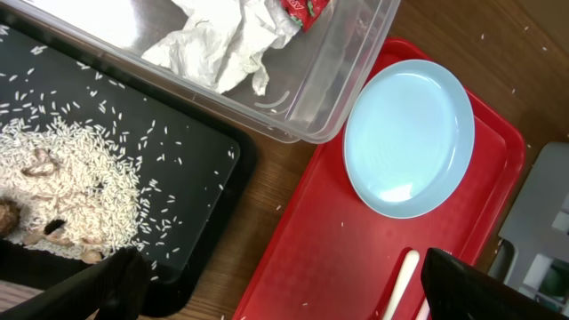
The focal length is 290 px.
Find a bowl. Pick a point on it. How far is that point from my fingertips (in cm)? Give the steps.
Where the fingertips would meet: pixel (282, 263), depth ≈ 9.5 cm
Bowl: pixel (410, 129), depth ≈ 35.3 cm
Forward = object depth - fingertip depth = 35.3 - 9.5 = 25.8 cm
Right of the fingertips ≈ 15.5 cm
Down from the fingertips ≈ -7.3 cm
Straight-line distance = √(forward² + right² + down²) = √(25.8² + 15.5² + (-7.3)²) = 31.0 cm
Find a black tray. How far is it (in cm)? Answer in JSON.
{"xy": [36, 269], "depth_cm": 25.1}
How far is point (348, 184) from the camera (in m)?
0.34
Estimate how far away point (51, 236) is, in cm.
25.0
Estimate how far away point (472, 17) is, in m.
0.36
